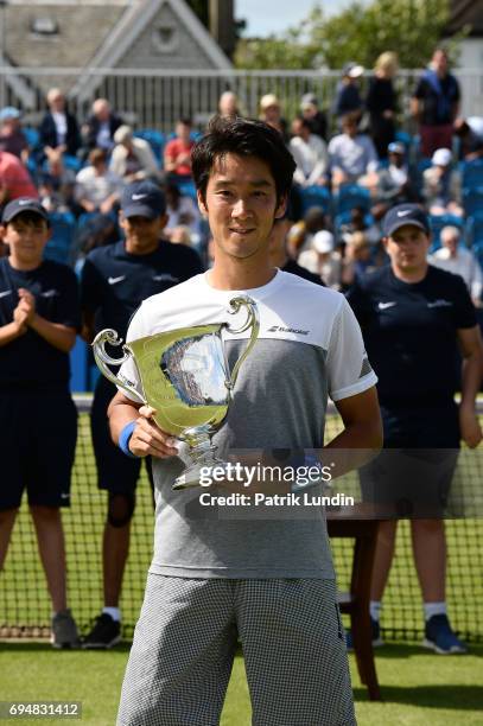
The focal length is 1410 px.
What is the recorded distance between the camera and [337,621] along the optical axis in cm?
371

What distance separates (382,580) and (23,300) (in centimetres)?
235

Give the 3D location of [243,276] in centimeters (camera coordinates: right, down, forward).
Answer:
(1, -23, 373)

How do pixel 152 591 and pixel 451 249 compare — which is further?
pixel 451 249

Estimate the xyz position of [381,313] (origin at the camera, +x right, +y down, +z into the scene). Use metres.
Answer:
(0.71, -0.25, 7.18)

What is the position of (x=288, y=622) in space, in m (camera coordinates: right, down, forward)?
(0.12, 0.66, 3.60)

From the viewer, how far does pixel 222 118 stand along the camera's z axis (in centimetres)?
385

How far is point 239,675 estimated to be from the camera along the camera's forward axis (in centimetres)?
663

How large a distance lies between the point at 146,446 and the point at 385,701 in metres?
3.17

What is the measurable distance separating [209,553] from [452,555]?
5.52 meters

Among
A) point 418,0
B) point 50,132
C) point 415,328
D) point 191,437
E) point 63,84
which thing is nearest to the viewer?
point 191,437

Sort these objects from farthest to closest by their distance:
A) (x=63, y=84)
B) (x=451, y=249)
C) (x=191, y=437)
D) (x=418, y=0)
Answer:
1. (x=418, y=0)
2. (x=63, y=84)
3. (x=451, y=249)
4. (x=191, y=437)

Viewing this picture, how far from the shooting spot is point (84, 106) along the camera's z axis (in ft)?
78.4

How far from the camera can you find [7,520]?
7082mm

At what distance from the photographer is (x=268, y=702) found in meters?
3.60

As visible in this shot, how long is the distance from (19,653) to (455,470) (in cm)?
348

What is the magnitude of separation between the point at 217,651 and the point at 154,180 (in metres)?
14.2

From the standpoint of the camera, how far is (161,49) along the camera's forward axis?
49906 millimetres

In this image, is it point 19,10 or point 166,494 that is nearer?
point 166,494

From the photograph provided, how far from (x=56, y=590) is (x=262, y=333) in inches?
151

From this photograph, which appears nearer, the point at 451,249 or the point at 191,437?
the point at 191,437

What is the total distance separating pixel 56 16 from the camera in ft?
184

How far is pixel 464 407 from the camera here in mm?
7191
